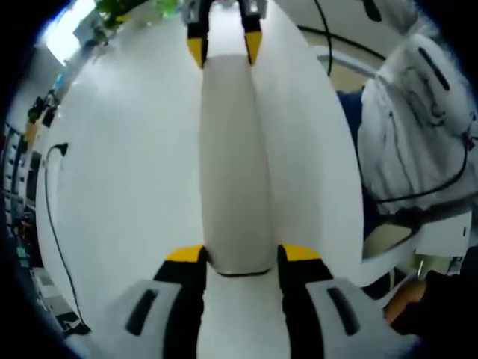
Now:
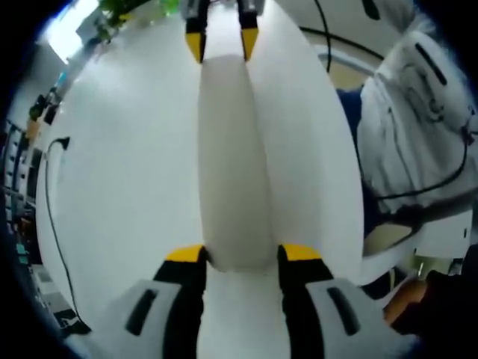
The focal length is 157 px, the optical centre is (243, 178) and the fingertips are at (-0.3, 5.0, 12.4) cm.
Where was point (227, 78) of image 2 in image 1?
[230, 80]
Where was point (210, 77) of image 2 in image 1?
[213, 79]
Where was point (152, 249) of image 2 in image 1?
[153, 249]
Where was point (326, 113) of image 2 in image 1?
[327, 118]
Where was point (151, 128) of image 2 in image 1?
[151, 133]
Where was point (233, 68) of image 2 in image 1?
[235, 70]
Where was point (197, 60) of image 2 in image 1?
[198, 64]
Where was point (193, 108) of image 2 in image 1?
[193, 112]
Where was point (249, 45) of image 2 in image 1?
[254, 49]
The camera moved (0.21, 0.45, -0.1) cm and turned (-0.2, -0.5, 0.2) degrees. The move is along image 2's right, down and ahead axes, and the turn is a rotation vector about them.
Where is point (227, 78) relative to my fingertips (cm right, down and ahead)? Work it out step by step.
In image 1: (230, 80)
Lens distortion: too large to triangulate
Depth by eye: about 13.8 cm
Right of the camera: about -1.7 cm
Down from the camera: about -10.3 cm
Offset = (right, down, depth) - fingertips = (-1.7, -10.3, 13.8) - (-0.3, 5.0, 12.4) = (-1.4, -15.3, 1.4) cm
Is that point where the fingertips would close? no
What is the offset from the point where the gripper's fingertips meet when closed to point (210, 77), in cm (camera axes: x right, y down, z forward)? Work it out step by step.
In image 1: (213, 79)
Lens distortion: too large to triangulate
Depth by eye: about 14.1 cm
Right of the camera: about -3.5 cm
Down from the camera: about -10.8 cm
Offset = (right, down, depth) - fingertips = (-3.5, -10.8, 14.1) - (-0.3, 5.0, 12.4) = (-3.2, -15.8, 1.7) cm
Is that point where the fingertips would close? no
